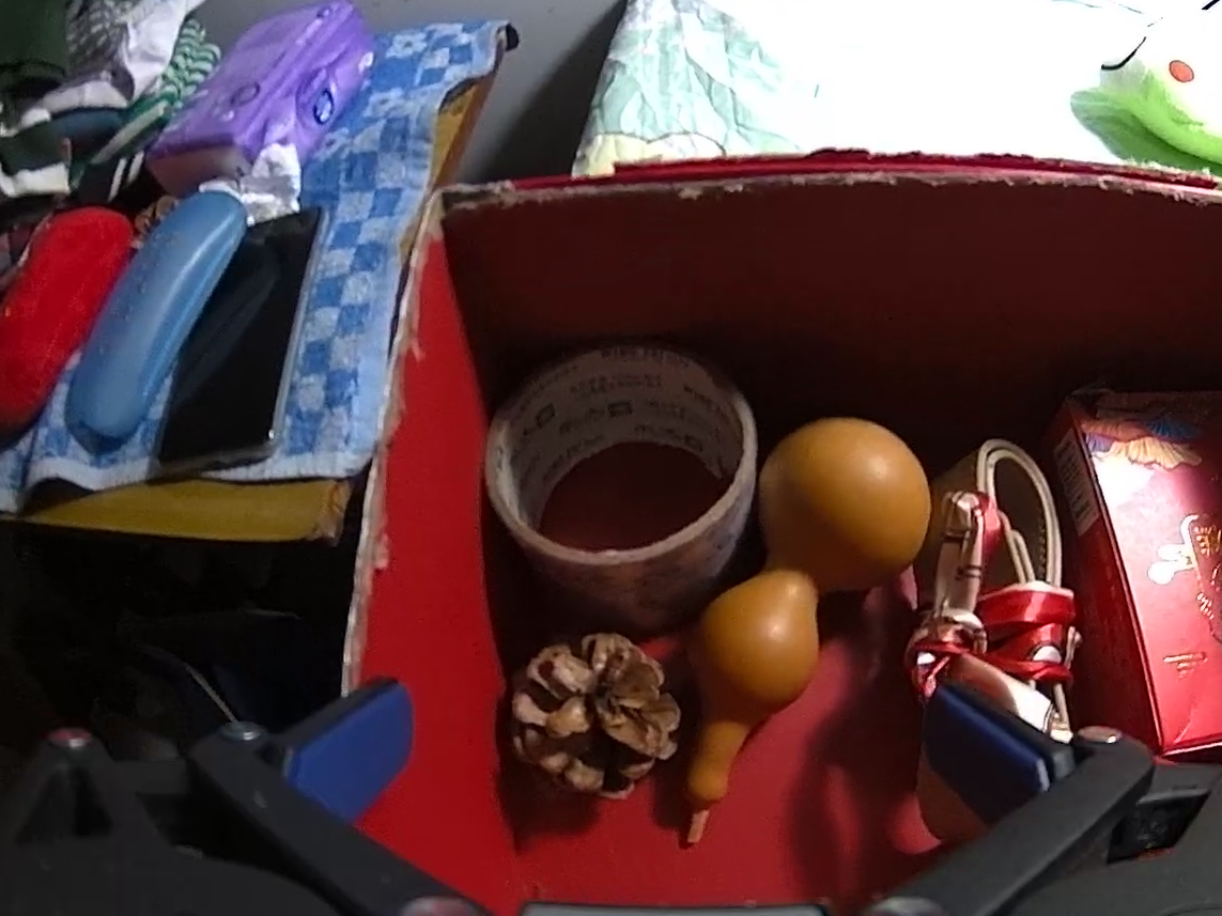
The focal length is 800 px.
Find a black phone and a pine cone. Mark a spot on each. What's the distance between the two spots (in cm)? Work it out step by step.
Black phone: pixel (236, 350), depth ≈ 36.5 cm
Pine cone: pixel (594, 713), depth ≈ 22.1 cm
Gap across the image ≈ 24.9 cm
Depth gap = 36.5 - 22.1 = 14.4 cm
Straight-line distance = √(gap across the image² + depth gap²) = √(24.9² + 14.4²) = 28.8 cm
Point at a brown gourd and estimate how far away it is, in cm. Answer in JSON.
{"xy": [805, 553], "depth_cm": 23.8}
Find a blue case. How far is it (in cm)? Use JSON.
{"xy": [156, 323], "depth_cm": 34.1}
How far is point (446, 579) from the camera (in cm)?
19.7
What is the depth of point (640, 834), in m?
0.236
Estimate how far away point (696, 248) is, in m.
0.217
